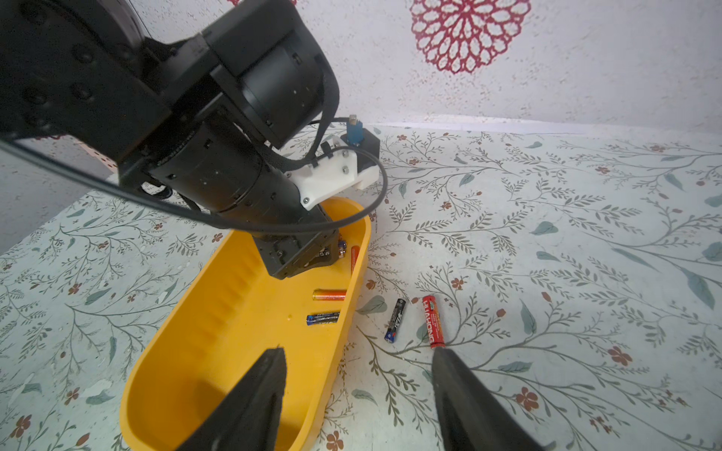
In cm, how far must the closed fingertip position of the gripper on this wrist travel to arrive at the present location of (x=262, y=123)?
13.7

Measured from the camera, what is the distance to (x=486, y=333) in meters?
0.246

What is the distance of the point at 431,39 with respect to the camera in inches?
16.74

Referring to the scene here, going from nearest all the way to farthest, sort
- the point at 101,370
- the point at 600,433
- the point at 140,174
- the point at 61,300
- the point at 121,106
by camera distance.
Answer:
1. the point at 121,106
2. the point at 140,174
3. the point at 600,433
4. the point at 101,370
5. the point at 61,300

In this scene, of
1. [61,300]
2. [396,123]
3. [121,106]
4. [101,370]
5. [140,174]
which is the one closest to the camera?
[121,106]

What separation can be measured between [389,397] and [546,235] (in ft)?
0.817

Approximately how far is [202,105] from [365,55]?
0.426 metres

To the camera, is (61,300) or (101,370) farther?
(61,300)

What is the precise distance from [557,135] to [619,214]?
171 millimetres

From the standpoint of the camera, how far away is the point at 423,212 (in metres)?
0.356

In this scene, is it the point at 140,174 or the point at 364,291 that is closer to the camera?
the point at 140,174

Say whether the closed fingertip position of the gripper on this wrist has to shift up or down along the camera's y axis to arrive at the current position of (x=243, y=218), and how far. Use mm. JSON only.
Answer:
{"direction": "up", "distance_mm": 53}

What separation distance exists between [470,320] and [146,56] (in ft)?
0.992

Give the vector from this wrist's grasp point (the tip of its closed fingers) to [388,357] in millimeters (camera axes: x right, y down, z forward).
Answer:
(29, 73, 151)

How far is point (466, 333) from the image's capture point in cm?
24.8

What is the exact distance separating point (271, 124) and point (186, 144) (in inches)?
1.89

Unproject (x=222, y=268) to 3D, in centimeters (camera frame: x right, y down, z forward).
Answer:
(-15.2, 5.0, 28.3)

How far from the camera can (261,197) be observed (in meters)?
0.181

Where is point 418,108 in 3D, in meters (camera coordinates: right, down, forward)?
(0.122, -0.211, 0.509)

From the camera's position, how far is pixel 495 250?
0.986 feet

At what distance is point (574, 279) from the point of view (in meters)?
0.265

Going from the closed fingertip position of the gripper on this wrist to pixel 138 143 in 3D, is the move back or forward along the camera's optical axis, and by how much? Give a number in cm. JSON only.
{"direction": "forward", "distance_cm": 2.4}

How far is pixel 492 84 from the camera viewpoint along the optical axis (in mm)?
437

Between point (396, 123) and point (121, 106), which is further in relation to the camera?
point (396, 123)

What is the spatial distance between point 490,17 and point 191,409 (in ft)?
1.943

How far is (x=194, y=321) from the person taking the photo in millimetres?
255

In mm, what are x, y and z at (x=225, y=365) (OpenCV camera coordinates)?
(-138, 140, 262)
